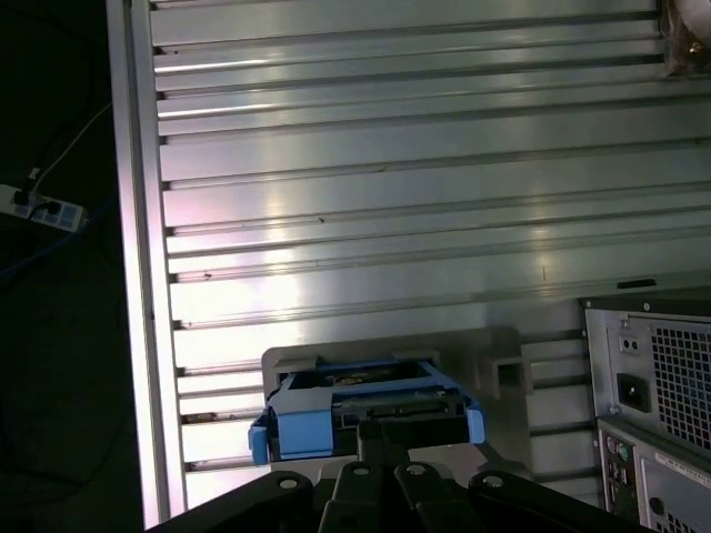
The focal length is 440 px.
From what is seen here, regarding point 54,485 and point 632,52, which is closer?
point 632,52

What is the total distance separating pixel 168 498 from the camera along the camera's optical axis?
0.369 m

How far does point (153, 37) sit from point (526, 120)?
1.101 feet

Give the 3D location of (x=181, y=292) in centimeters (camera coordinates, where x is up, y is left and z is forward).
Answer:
(-1.7, 14.7, 37.5)

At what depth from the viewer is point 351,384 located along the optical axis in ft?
0.911

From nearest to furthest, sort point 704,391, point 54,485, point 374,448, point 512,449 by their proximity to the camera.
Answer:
point 374,448
point 704,391
point 512,449
point 54,485

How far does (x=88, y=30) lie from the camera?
3.995 feet

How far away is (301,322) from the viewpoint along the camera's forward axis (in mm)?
375

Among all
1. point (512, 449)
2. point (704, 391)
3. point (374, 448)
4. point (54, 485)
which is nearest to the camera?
point (374, 448)

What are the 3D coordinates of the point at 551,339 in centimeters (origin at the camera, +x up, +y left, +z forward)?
(-5.7, -17.1, 38.0)

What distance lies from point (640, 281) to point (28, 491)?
146.0 centimetres

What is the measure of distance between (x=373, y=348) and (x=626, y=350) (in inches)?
7.84

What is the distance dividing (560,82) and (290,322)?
319mm

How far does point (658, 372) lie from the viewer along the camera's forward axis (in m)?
0.311

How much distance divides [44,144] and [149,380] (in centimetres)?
115.3

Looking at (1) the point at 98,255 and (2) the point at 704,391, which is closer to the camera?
(2) the point at 704,391

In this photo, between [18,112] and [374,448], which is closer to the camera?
[374,448]

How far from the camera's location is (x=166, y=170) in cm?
37.7

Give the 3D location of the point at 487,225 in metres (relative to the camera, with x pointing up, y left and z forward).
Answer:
(0.041, -0.117, 0.385)

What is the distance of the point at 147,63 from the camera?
381 mm

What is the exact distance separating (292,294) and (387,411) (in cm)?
17.7

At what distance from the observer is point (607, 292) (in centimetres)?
38.1

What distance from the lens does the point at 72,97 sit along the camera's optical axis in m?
1.206
